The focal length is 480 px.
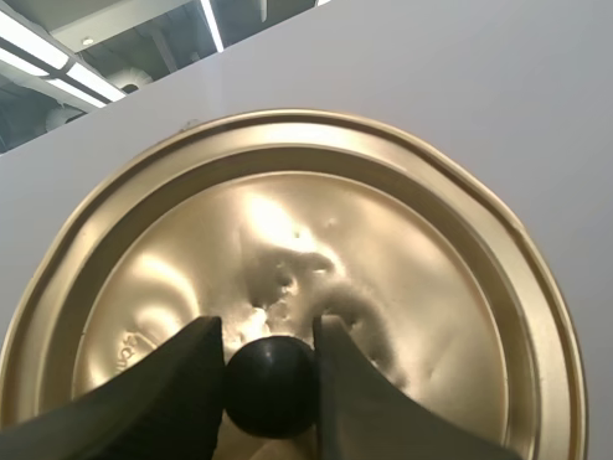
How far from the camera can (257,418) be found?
0.117 m

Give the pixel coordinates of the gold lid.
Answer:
(411, 294)

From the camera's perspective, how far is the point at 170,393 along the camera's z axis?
86mm

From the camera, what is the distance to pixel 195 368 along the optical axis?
0.324ft

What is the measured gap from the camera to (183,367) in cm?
9.3

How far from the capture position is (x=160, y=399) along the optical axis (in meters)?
0.081

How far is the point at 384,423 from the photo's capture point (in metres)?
0.067

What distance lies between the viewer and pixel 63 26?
41.0 cm

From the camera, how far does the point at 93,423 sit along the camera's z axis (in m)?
0.069
